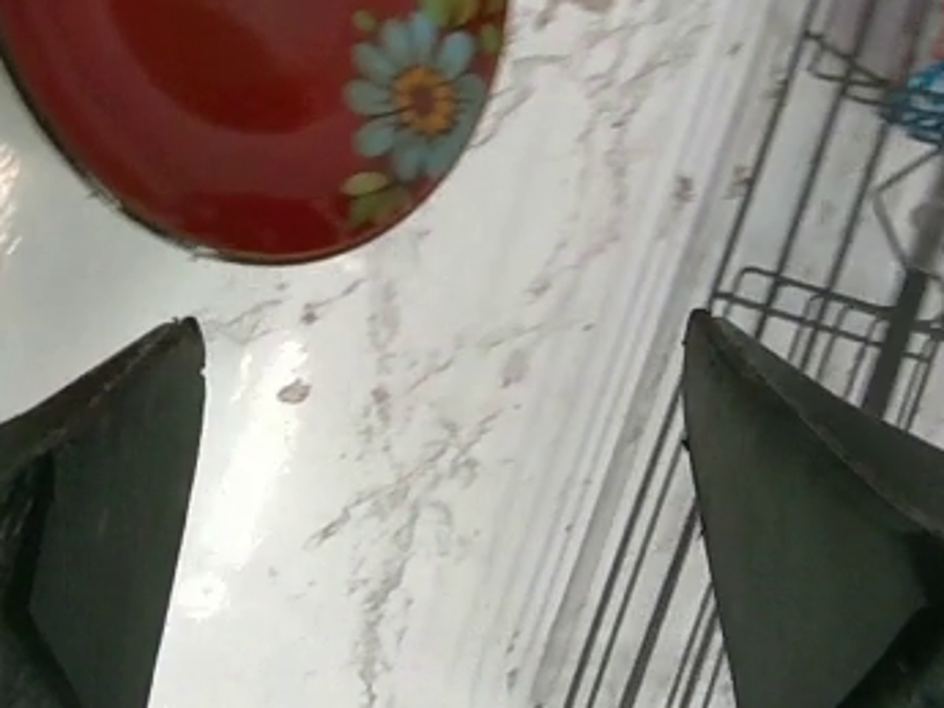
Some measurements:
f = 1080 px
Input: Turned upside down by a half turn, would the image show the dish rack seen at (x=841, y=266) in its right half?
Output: No.
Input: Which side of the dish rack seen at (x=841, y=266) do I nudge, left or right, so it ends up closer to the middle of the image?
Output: Right.
